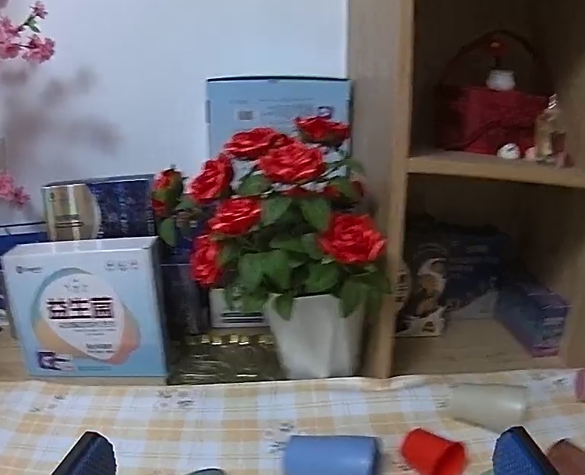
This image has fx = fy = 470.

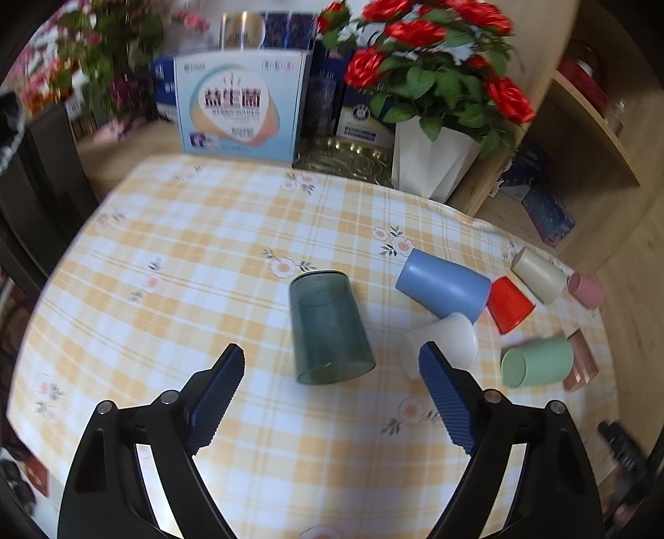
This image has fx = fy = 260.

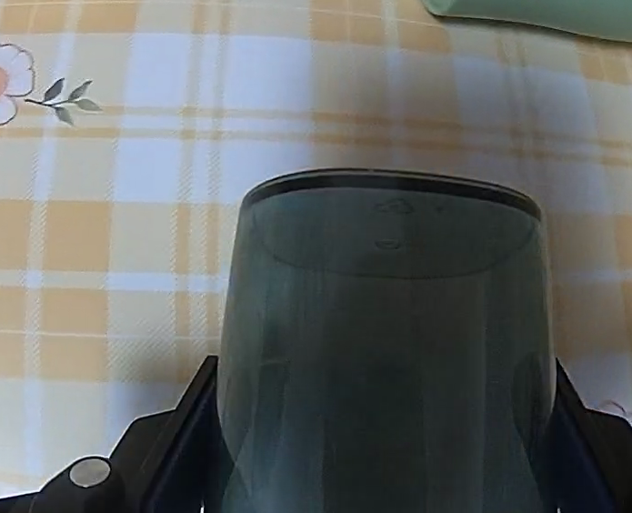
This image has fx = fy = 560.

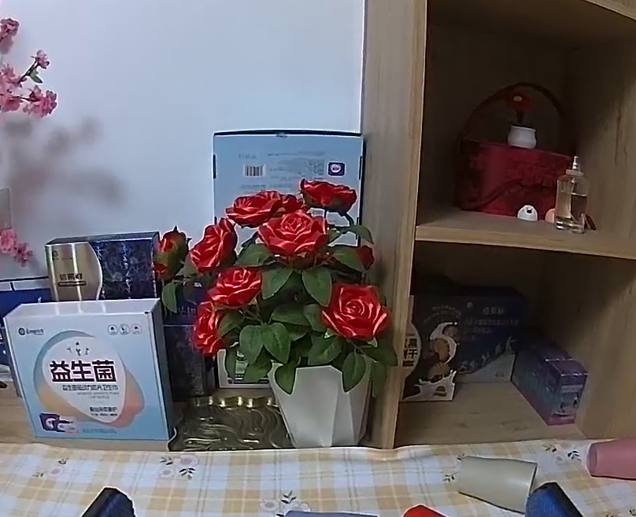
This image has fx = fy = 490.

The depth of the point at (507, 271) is 1024 millimetres.
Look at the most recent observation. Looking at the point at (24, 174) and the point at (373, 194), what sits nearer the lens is the point at (373, 194).
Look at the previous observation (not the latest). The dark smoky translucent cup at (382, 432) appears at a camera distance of 80 millimetres.
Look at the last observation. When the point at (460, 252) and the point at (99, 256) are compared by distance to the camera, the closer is the point at (99, 256).
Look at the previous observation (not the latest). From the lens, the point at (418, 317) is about 85 millimetres away.
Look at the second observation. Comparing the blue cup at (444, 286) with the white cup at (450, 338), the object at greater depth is the blue cup.
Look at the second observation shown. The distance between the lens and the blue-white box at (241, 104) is 393 millimetres.
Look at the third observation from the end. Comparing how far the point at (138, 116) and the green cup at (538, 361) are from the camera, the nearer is the green cup at (538, 361).
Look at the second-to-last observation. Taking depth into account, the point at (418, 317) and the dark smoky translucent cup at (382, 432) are 18 millimetres apart.
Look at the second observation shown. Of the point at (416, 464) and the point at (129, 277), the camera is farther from the point at (129, 277).
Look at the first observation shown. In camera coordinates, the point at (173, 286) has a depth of 886 millimetres.
